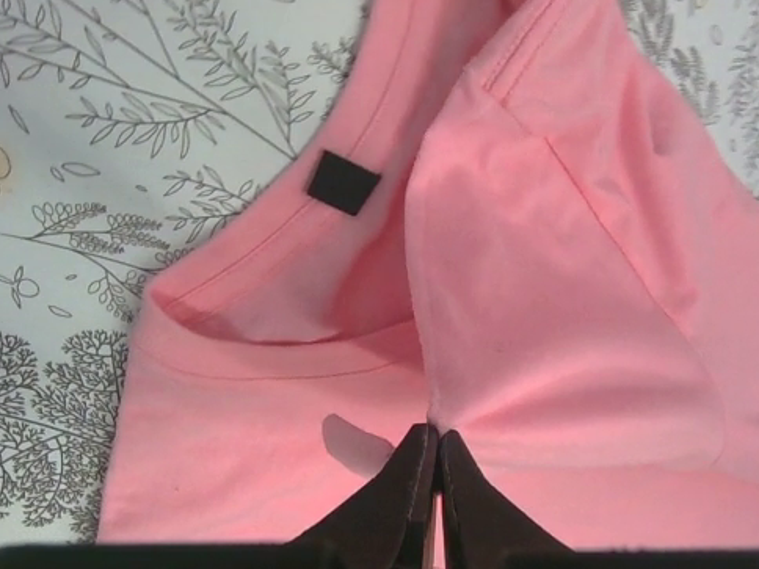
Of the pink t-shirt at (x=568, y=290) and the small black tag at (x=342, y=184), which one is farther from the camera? the pink t-shirt
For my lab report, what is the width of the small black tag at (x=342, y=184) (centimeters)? I'd estimate 1.9 cm.
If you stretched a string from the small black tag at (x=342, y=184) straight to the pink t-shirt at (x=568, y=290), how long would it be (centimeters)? 10.5 cm or so.
